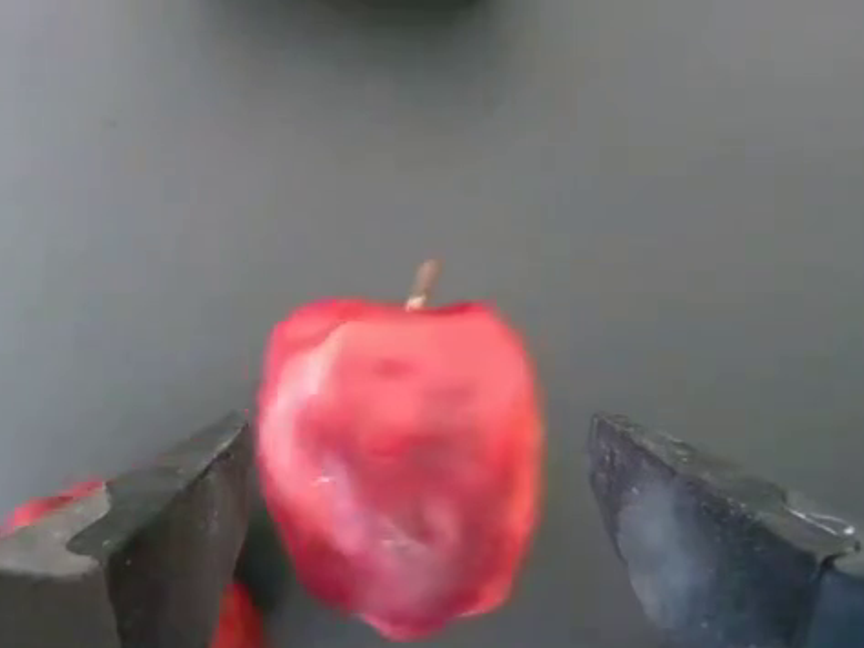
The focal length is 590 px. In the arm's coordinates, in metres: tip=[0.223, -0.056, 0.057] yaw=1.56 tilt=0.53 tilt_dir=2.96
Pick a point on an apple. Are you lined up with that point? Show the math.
Apple: pixel (399, 426)
Going straight down, the gripper lands at: (423, 438)
Gap right in the image ≈ -0.005 m
Gap up in the image ≈ 0.002 m
Image right, in the arm's axes = (cos(yaw), sin(yaw)) = (cos(1.56), sin(1.56)) = (0.011, 1.000)
Image up, in the arm's axes = (-sin(yaw), cos(yaw)) = (-1.000, 0.011)
Move = gap right × image right + gap up × image up = -0.005 × (0.011, 1.000) + 0.002 × (-1.000, 0.011) = (-0.002, -0.005) m
Target = tip + move = (0.223, -0.056) + (-0.002, -0.005) = (0.221, -0.061) m
Length of the move = √((-0.002)² + (-0.005)²) = 0.005 m
Lined up (within 0.02 m)? 0.005 < 0.02, so yes
